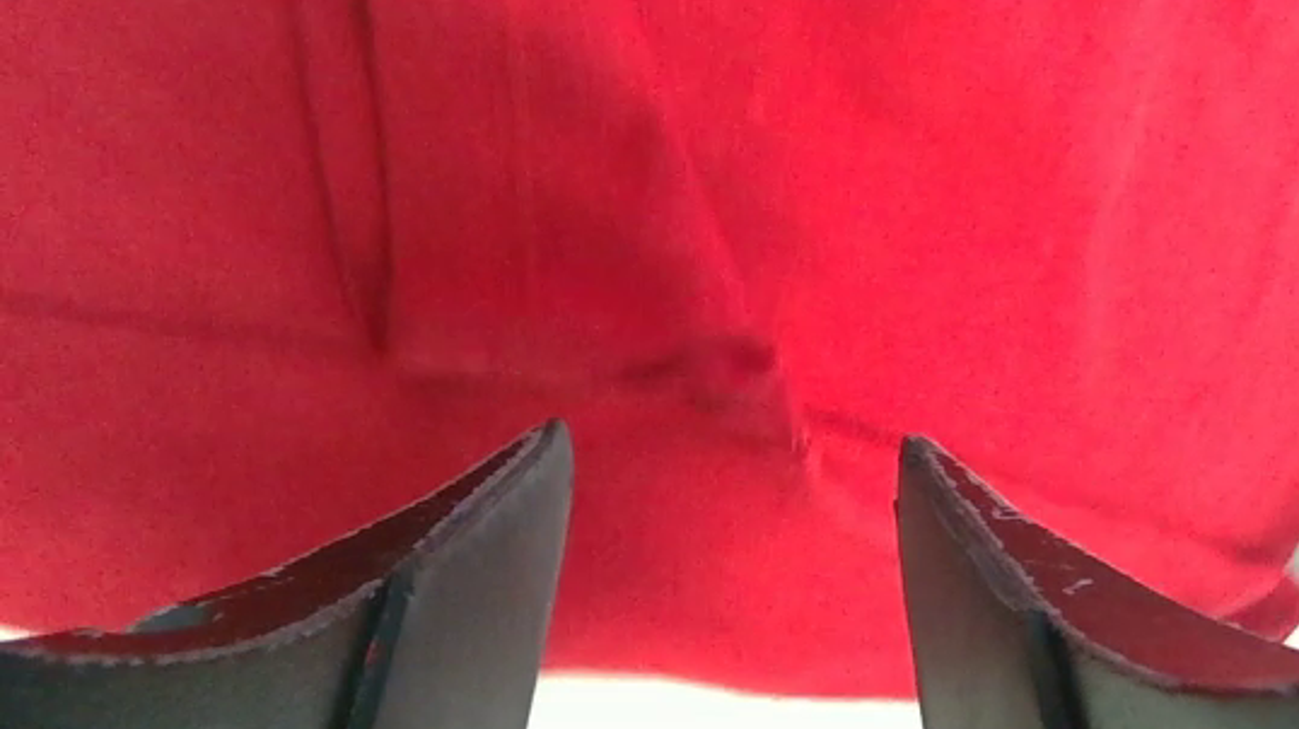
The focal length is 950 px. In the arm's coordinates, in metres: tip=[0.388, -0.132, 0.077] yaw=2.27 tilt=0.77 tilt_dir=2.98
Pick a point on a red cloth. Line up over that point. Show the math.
Red cloth: pixel (754, 117)
Going straight down, the gripper lands at: (567, 332)
Gap right in the image: about 0.044 m
Gap up in the image: about 0.040 m
Image right, in the arm's axes = (cos(yaw), sin(yaw)) = (cos(2.27), sin(2.27)) = (-0.644, 0.765)
Image up, in the arm's axes = (-sin(yaw), cos(yaw)) = (-0.765, -0.644)
Move = gap right * image right + gap up * image up = 0.044 * (-0.644, 0.765) + 0.040 * (-0.765, -0.644) = (-0.059, 0.008) m
Target = tip + move = (0.388, -0.132) + (-0.059, 0.008) = (0.329, -0.124) m
Distance to move = sqrt((-0.059)^2 + 0.008^2) = 0.060 m
Lined up to begin with (within 0.02 m)? 0.060 >= 0.02, so no
